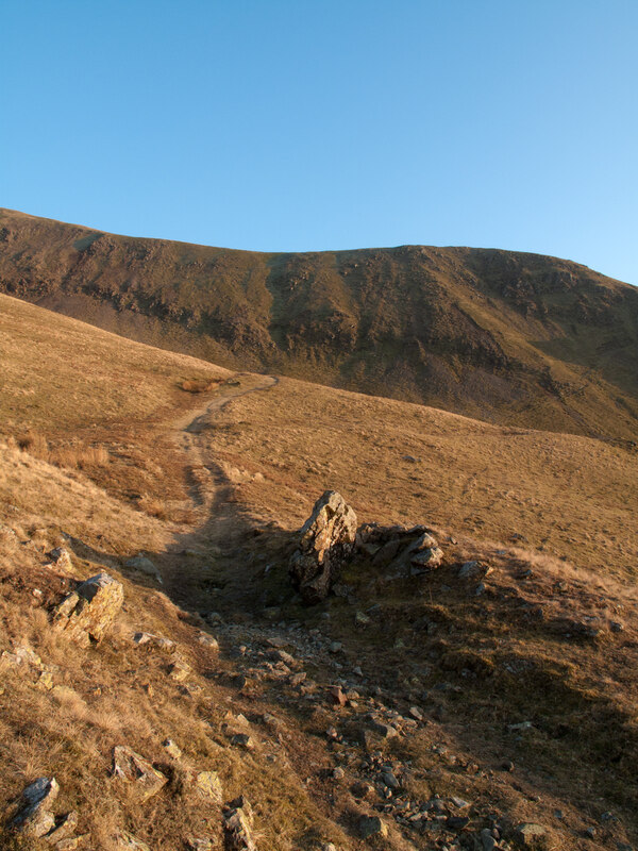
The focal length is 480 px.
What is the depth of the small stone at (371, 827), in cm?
573.0
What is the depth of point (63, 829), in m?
4.020
